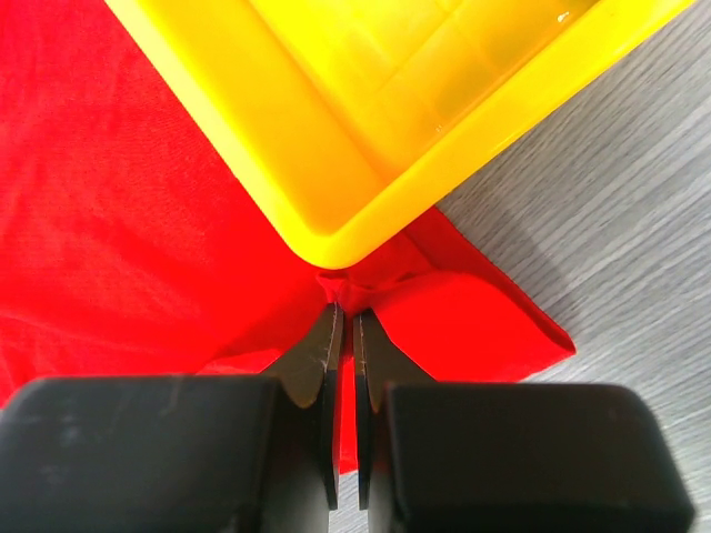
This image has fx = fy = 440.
Input: Say which is more distant from the camera: pixel [137, 482] or pixel [624, 355].
(A) pixel [624, 355]
(B) pixel [137, 482]
Output: A
Input: Check the photo: how much farther is pixel [347, 488] than pixel [559, 374]?
(A) 292 mm
(B) 163 mm
(C) 91 mm
(D) 51 mm
Output: C
Input: Range to pixel [31, 435]?
(A) 66 mm
(B) 136 mm
(C) 32 mm
Output: C
Input: I'm wondering how far pixel [387, 111] is from pixel [31, 435].
(A) 1181 mm
(B) 169 mm
(C) 323 mm
(D) 617 mm
Output: B
Input: Depth to pixel [387, 111], please.
(A) 178 mm
(B) 359 mm
(C) 253 mm
Output: A
Input: Quick one: depth of pixel [302, 86]?
(A) 342 mm
(B) 181 mm
Output: B
